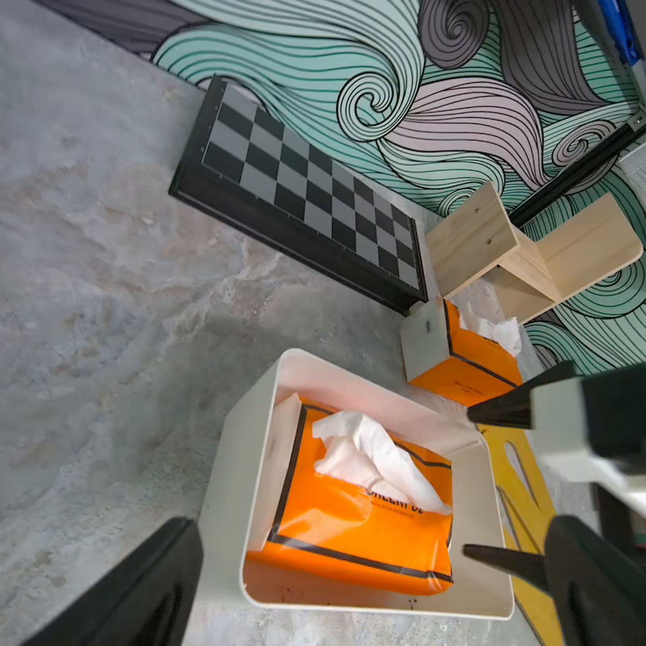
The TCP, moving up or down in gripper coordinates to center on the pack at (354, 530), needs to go 12.5 centimetres down.
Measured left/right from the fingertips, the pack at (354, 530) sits 1.2 centimetres to the left.
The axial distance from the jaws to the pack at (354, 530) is 9.1 centimetres.
